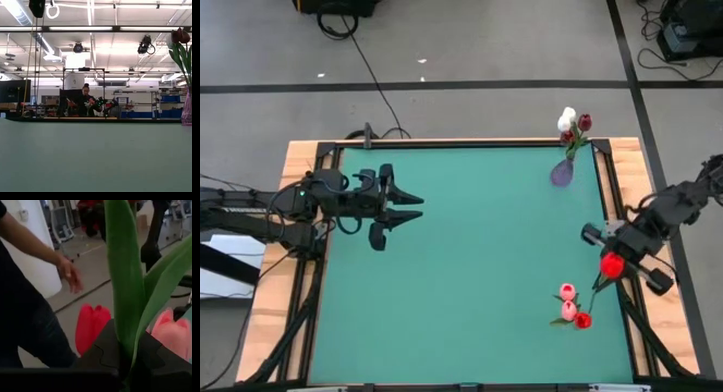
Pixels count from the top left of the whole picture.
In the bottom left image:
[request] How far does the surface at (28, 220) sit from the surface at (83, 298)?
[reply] Approximately 123.4 cm.
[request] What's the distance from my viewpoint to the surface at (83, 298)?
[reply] 282.8 cm.
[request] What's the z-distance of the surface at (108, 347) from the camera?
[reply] It's 7.2 cm away.
